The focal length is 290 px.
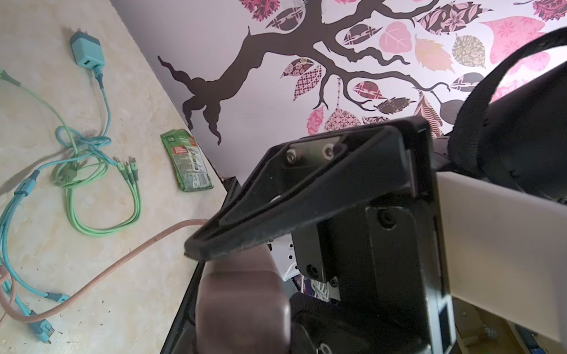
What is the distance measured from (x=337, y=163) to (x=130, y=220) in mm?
422

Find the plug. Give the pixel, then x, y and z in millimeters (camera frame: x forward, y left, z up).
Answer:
(243, 337), at (76, 11, -41)

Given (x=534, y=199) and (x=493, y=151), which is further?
(x=493, y=151)

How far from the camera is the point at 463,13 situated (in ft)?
2.00

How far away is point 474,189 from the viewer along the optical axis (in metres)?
0.12

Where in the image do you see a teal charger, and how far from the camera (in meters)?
(86, 52), 0.423 meters

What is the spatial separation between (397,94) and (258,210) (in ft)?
2.19

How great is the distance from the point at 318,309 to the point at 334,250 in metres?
0.03

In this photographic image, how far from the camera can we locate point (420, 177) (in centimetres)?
12.6

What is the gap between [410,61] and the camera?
2.143 feet

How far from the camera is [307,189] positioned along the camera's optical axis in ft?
0.32

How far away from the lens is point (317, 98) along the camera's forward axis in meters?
0.70

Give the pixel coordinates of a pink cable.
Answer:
(114,264)

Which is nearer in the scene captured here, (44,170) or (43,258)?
(43,258)

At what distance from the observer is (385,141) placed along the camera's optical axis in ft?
0.35

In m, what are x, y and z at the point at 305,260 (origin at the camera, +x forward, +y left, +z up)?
(0.161, -0.011, -0.043)

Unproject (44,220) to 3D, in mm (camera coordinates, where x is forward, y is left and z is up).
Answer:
(309, 290, -50)

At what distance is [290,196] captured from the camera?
0.10 metres

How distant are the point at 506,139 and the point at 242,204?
0.14 meters

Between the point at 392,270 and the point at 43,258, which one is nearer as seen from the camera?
the point at 392,270
